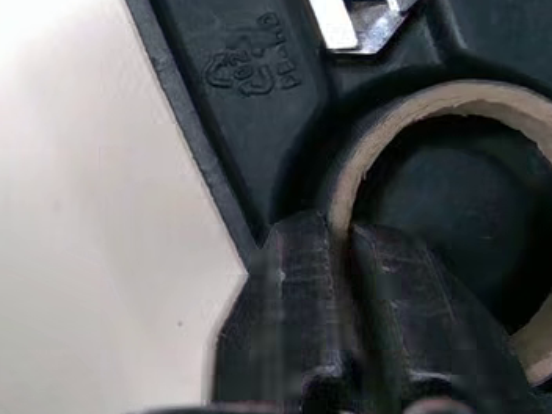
From the viewpoint of this photo, pixel (246, 295) is 3.4 inches away.
Comparing how far pixel (231, 359) and pixel (11, 10) are from the camera, the nearer is pixel (231, 359).
Pixel (27, 137) sits 5.6 inches from the camera.
The z-distance from the camera to pixel (22, 268) is 5.6 inches.
The z-distance from the camera to pixel (90, 7) is 5.5 inches.
From the look of it, pixel (450, 363) is 2.6 inches from the camera.
